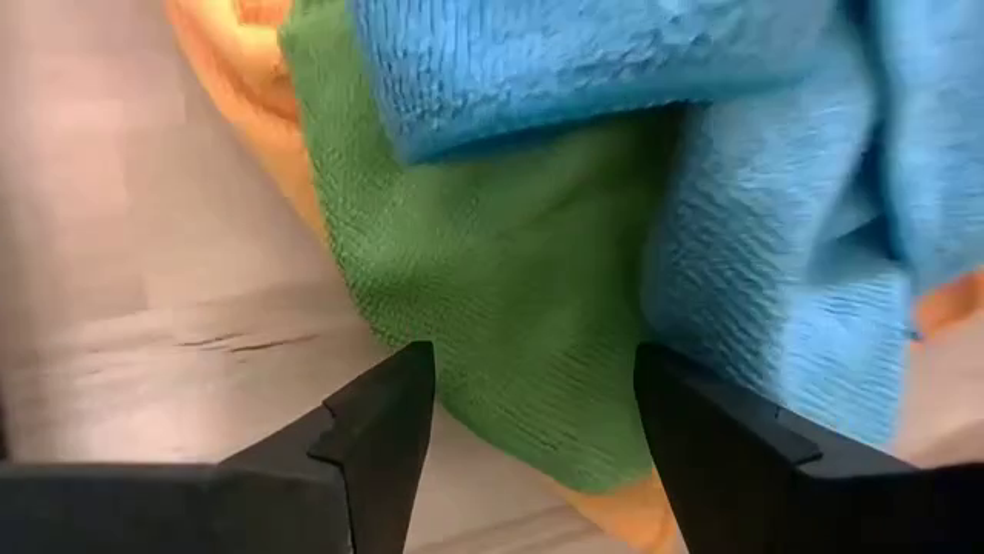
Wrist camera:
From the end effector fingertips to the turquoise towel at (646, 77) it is 0.06 meters.
